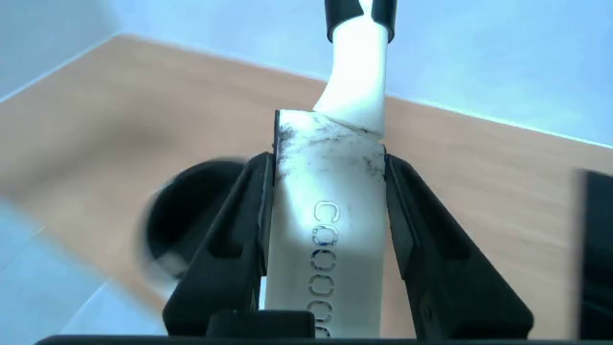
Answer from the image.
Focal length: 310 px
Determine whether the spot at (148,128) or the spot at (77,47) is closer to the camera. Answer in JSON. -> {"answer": "spot at (148,128)"}
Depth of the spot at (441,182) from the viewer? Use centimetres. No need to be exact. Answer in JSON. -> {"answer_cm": 57}
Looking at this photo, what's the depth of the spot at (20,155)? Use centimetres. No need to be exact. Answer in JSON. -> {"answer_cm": 77}
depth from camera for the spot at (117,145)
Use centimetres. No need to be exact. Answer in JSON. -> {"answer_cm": 75}
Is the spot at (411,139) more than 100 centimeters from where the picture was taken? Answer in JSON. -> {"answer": false}
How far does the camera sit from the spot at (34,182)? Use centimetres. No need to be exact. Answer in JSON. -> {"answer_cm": 70}
